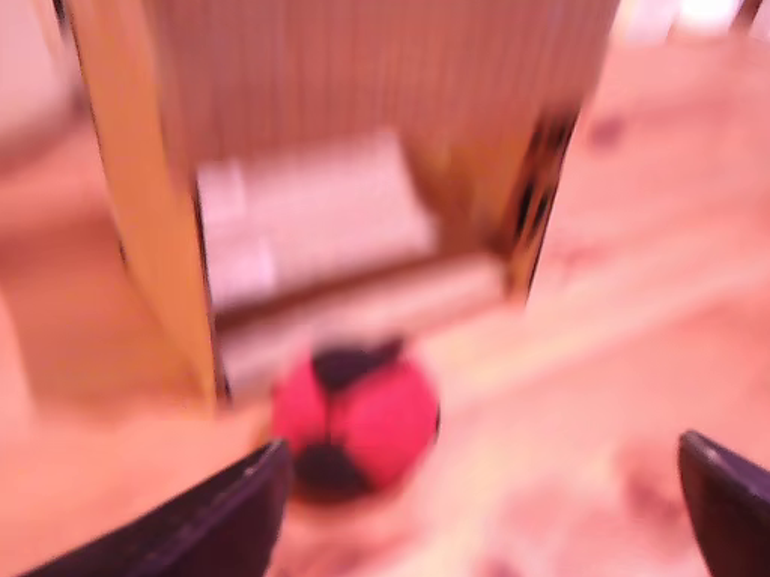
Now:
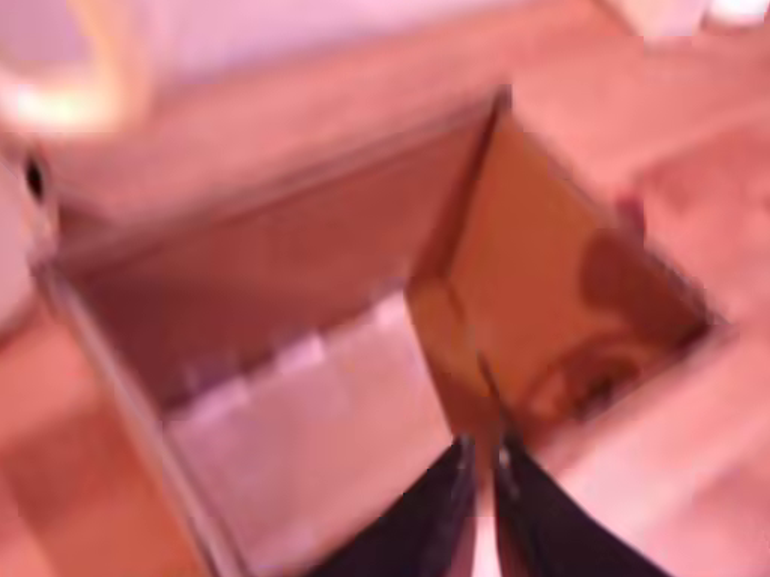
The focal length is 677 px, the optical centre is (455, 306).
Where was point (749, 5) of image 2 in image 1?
[714, 18]
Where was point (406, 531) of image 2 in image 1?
on the gripper
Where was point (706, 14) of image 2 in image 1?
[675, 24]
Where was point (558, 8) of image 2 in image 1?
hidden
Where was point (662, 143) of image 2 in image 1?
[637, 98]
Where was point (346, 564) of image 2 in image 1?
on the gripper
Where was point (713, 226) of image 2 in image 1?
[688, 149]
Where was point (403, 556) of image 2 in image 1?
on the gripper
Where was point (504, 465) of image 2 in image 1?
on the gripper
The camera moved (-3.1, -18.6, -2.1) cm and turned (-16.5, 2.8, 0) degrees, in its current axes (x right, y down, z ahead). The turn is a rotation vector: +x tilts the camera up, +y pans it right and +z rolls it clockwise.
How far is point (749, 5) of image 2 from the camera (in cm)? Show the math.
In image 1: (714, 18)
Lens distortion: small
Without the rotation = (714, 18) rotated by (16.5, -2.8, 0) degrees = (722, -244)
Parallax in y = -244 - 5 = -249 px
Pixels from centre = -244 - 306 = -550 px
Depth = (focal length · move down - pixels from centre · move ahead) / parallax = (677 · (-18.6) - (-550) · (-2.1)) / (-249) = (-12592.2 - 1155) / (-249) = -13747.2 / (-249) = 55.2 cm
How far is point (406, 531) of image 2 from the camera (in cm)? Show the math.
In image 1: it moves with the camera, so can't triangulate
Depth by eye ≈ 9.0 cm
